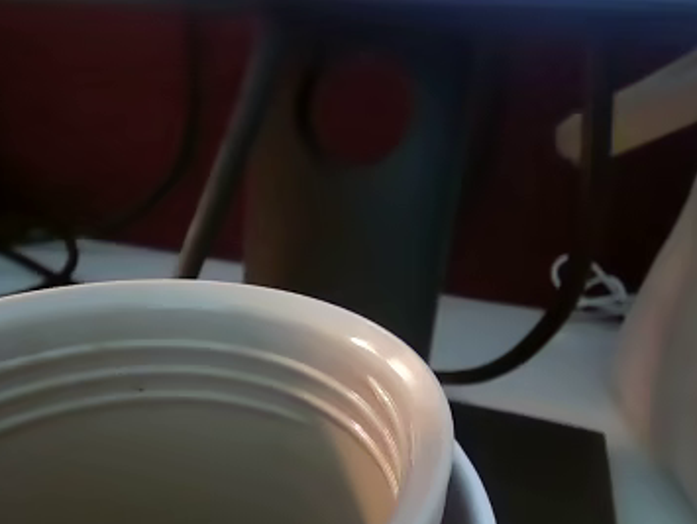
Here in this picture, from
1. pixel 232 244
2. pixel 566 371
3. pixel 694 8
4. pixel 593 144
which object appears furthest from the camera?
pixel 232 244

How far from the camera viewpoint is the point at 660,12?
12.2cm

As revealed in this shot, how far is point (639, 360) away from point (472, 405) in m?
0.075

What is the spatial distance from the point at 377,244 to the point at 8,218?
13.78 inches

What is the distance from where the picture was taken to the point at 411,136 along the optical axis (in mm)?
212

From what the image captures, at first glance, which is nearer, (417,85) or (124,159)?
(417,85)

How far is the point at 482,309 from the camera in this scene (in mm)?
409

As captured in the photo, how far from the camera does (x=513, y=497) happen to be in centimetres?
21.1

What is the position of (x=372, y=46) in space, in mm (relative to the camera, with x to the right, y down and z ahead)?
(7, -63, 207)

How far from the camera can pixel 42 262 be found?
423 millimetres

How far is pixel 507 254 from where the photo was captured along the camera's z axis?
16.33 inches

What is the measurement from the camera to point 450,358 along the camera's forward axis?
1.109ft

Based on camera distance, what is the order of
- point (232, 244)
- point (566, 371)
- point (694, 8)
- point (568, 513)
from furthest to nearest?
point (232, 244) > point (566, 371) > point (568, 513) > point (694, 8)

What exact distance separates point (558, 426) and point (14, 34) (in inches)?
16.90

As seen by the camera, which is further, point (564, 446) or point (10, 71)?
point (10, 71)

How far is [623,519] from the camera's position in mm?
212

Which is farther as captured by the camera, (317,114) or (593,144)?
(317,114)

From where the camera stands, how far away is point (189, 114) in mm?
451

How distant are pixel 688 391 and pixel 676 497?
38 millimetres

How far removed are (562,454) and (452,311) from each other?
169mm

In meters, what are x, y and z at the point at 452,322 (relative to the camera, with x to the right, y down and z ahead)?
(0.061, 0.036, 0.385)

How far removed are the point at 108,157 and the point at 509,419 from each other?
33.9 centimetres

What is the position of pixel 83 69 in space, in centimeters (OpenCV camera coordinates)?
(-17.7, -12.7, 46.1)
